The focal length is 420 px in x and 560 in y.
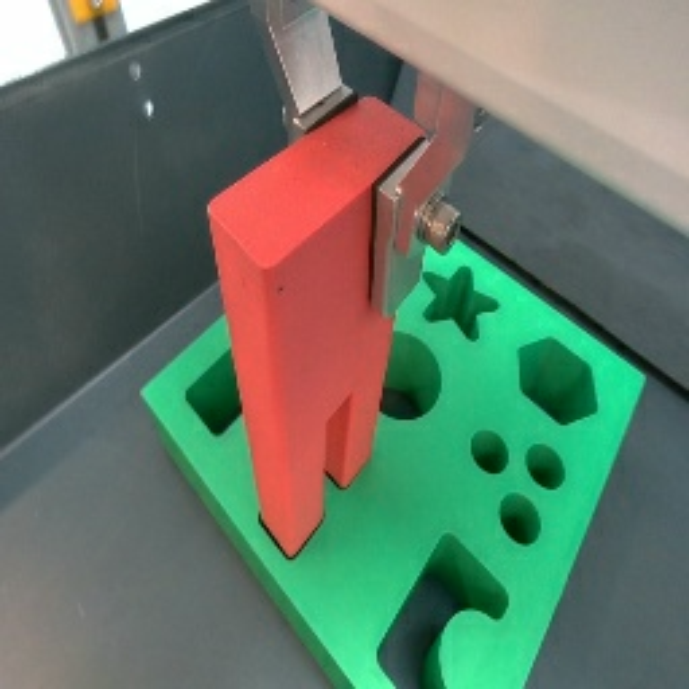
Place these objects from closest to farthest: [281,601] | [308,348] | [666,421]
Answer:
[308,348] < [281,601] < [666,421]

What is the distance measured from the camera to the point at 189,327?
34.1 centimetres

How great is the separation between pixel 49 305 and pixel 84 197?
0.06 metres

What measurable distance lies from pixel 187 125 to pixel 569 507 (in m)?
0.31

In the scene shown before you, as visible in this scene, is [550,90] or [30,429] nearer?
[550,90]

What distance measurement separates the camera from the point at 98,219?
28.3 centimetres

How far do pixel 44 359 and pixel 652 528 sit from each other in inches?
16.31

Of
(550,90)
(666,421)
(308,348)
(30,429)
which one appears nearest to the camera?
(550,90)

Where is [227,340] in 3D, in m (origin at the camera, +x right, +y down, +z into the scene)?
(-0.071, -0.002, 0.271)

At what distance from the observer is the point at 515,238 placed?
1.243 feet

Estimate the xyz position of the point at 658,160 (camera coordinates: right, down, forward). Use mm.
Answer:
(46, -20, 60)

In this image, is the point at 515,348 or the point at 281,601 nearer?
the point at 281,601

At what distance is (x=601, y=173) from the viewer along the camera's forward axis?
6.6 centimetres

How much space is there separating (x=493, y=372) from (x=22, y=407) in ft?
1.03

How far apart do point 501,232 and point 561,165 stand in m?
0.06

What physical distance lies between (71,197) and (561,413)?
1.151 feet

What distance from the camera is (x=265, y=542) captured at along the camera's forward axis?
0.21 m

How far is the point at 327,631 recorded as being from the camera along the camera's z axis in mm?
191

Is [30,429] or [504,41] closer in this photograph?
[504,41]

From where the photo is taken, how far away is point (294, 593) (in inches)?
7.83

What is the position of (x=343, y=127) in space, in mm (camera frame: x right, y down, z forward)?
(2, -48, 123)

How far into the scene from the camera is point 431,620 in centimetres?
23.9

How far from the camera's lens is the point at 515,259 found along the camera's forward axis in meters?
0.38
